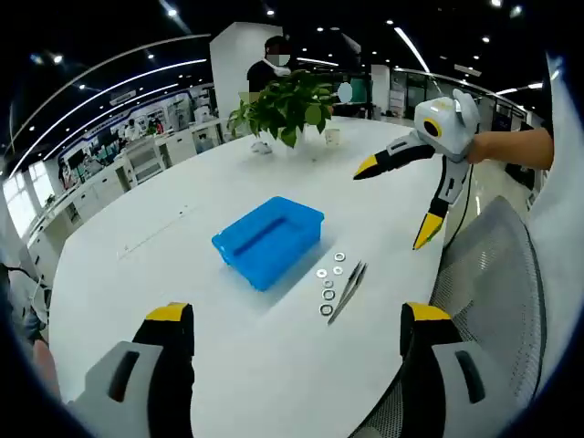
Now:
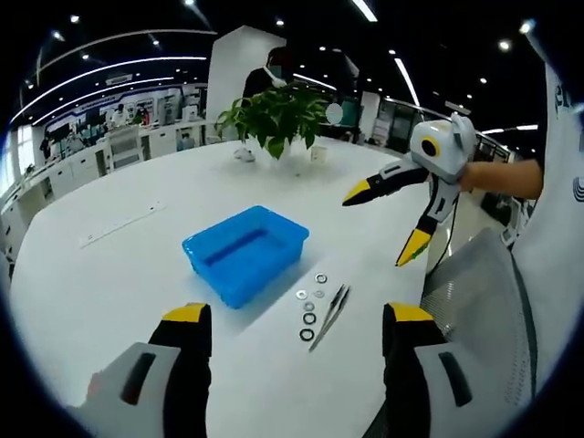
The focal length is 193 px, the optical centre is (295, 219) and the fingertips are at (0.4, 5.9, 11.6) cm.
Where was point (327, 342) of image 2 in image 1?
[345, 316]
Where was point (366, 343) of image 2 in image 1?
[383, 317]
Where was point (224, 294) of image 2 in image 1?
[252, 279]
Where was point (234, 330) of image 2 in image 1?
[261, 310]
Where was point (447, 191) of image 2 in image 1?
[455, 170]
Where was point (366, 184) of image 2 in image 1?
[373, 160]
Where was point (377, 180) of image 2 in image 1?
[384, 155]
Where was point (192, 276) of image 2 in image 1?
[223, 267]
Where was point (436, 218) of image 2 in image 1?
[447, 200]
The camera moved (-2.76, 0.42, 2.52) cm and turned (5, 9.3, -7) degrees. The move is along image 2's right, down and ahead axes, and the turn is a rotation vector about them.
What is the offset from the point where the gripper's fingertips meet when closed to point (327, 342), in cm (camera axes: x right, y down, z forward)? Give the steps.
Same point in image 1: (345, 316)
Lens distortion: large, but it has little effect on this depth
With the camera's turn undone = (345, 316) rotated by (-5, -9.3, 7) degrees = (301, 339)
Disparity in x = 301 - 327 = -26 px
Pixels from centre = 301 - 295 = 6 px
Depth = (focal length * move right - pixels from centre * move ahead) / disparity = (193 * (-2.76) - 6 * 2.52) / (-26) = (-532.68 - 15.12) / (-26) = -547.8 / (-26) = 21.1 cm
Right of the camera: about 4.1 cm
Down from the camera: about 15.9 cm
From the fingertips = (right, down, depth) - fingertips = (4.1, 15.9, 21.1) - (0.4, 5.9, 11.6) = (3.7, 10.0, 9.5) cm
Between the fingers? no
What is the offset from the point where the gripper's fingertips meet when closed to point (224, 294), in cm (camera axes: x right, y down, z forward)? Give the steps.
Same point in image 1: (252, 279)
Lens distortion: too large to triangulate
Depth by eye: about 20.8 cm
Right of the camera: about -8.6 cm
Down from the camera: about 8.9 cm
From the fingertips = (right, down, depth) - fingertips = (-8.6, 8.9, 20.8) - (0.4, 5.9, 11.6) = (-9.0, 3.0, 9.2) cm
Between the fingers? no
